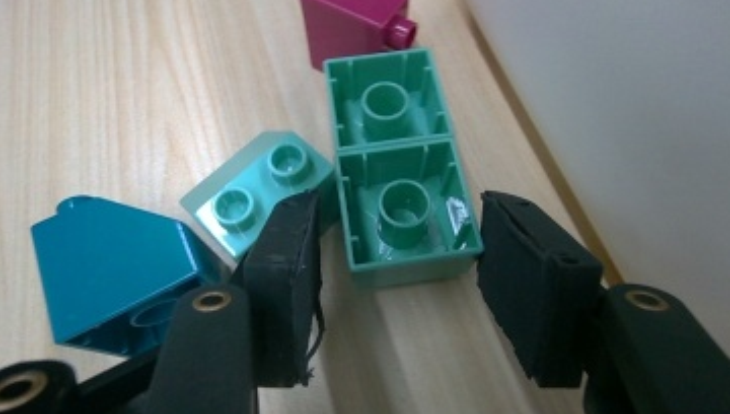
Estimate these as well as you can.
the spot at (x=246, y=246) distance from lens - 8.8 cm
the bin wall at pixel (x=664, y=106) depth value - 8.3 cm
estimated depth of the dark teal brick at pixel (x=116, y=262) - 9.4 cm
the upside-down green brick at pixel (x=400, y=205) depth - 9.9 cm
